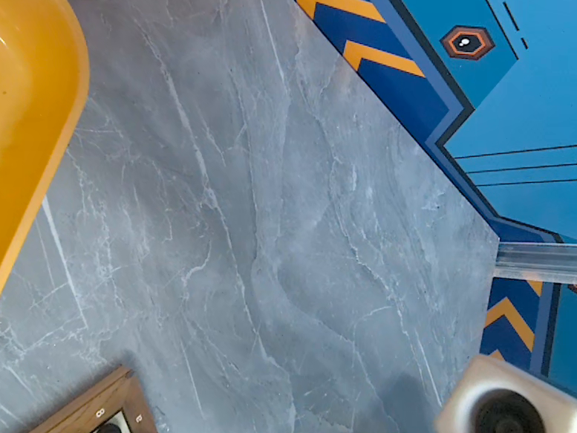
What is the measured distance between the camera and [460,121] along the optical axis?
23.76 inches

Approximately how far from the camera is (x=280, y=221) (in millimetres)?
463

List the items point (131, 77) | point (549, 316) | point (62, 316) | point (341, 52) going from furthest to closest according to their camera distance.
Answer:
point (549, 316)
point (341, 52)
point (131, 77)
point (62, 316)

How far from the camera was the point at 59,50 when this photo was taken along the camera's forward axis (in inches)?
10.48

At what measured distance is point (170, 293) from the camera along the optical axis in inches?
14.77

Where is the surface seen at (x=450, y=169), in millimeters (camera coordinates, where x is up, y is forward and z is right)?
(59, 708, 217)

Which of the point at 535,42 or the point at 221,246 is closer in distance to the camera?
the point at 221,246

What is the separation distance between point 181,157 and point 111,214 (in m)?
0.072

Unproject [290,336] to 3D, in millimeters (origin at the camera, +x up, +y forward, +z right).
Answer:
(-106, 474, -1)

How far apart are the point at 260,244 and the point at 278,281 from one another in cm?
4.0

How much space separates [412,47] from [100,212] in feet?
1.145

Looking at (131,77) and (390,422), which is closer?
(131,77)

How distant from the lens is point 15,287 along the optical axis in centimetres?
29.3

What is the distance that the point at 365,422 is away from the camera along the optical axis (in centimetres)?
56.2

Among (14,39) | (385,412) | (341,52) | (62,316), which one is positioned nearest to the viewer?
(14,39)

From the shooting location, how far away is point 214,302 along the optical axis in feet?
1.335

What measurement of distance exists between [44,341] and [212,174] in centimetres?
17.3

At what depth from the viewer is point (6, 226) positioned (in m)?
0.242

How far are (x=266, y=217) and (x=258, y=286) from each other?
0.188ft

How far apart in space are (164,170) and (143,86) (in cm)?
5.9

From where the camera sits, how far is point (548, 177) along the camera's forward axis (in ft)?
2.150

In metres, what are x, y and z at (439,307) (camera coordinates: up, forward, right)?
(-0.113, 0.684, 0.196)
